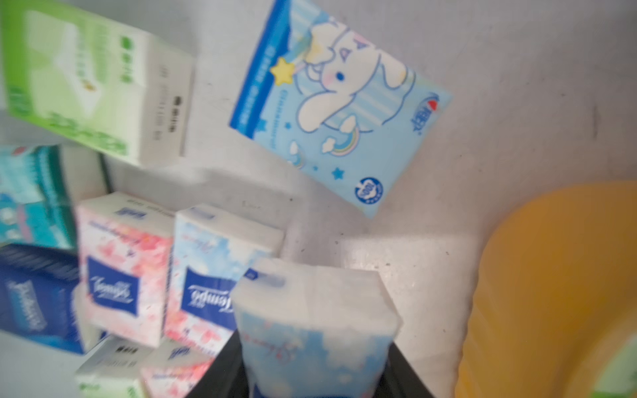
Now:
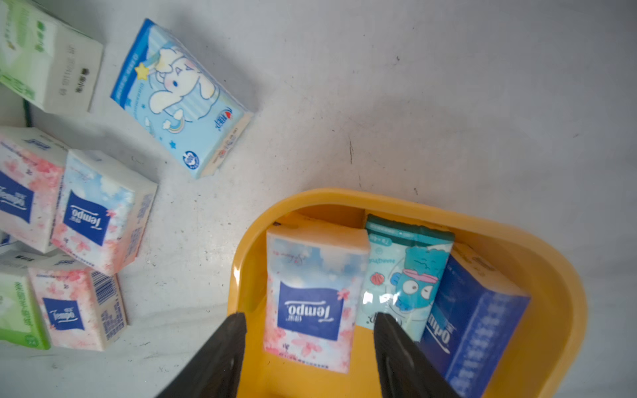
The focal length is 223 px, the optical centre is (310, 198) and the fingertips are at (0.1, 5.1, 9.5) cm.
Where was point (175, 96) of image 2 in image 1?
[342, 97]
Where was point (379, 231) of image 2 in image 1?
out of view
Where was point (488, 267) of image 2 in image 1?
out of view
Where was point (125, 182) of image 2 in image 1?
[255, 240]
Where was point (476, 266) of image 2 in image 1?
out of view
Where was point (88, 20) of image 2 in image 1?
[172, 28]
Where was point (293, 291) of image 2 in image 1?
out of view
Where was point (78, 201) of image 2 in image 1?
[200, 280]
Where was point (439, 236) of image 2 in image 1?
out of view
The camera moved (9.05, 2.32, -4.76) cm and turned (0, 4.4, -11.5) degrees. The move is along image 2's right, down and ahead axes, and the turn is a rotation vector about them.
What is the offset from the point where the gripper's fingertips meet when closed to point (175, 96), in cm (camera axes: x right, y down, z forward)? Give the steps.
Match in image 1: (342, 97)
Lens distortion: small
With the camera's turn undone = (342, 97) rotated by (0, -4.4, 11.5) degrees = (344, 105)
Shift in x = 344 - 175 = 169 px
Pixels from centre = 344 - 310 = 34 px
Depth = (focal length * move right - pixels from centre * move ahead) / shift = (223 * 9.05 - 34 * (-4.76)) / 169 = (2018.15 - (-161.84)) / 169 = 2179.99 / 169 = 12.9 cm
Right of the camera: about -7.8 cm
Down from the camera: about -5.5 cm
Offset = (right, down, depth) - fingertips = (-7.8, -5.5, 12.9) - (0.1, 5.1, 9.5) = (-7.9, -10.6, 3.4) cm
Between the fingers? no
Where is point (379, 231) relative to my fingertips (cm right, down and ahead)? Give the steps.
Match in image 1: out of view, so can't triangulate
Estimated depth: about 13.4 cm
Right of the camera: about 4.1 cm
Down from the camera: about 1.8 cm
Offset = (right, down, depth) - fingertips = (4.1, 1.8, 13.4) - (0.1, 5.1, 9.5) = (4.0, -3.3, 3.9) cm
Between the fingers? no
